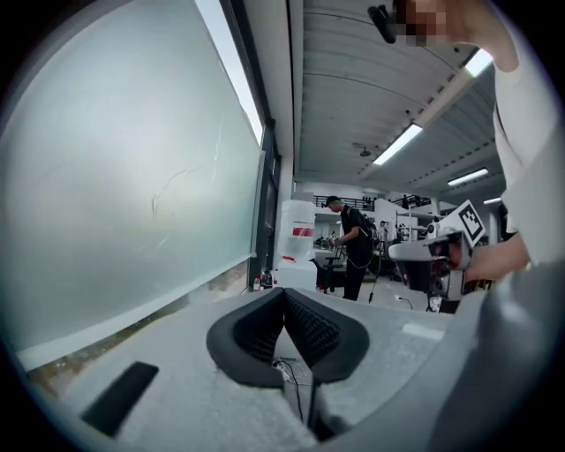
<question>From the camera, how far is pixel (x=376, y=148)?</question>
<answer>I'd estimate 90.6 inches.</answer>
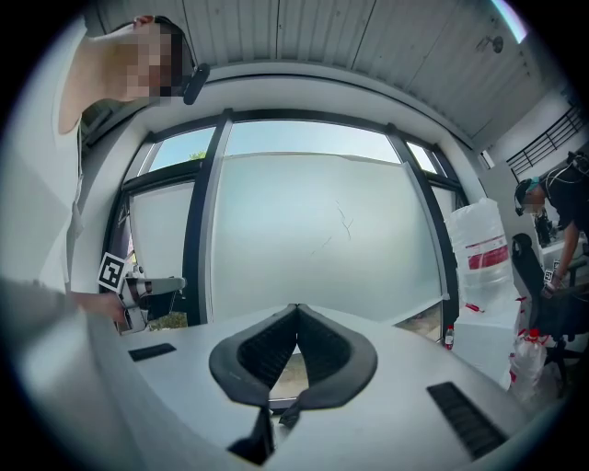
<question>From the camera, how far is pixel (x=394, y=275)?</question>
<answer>I'd estimate 30.7 inches.</answer>
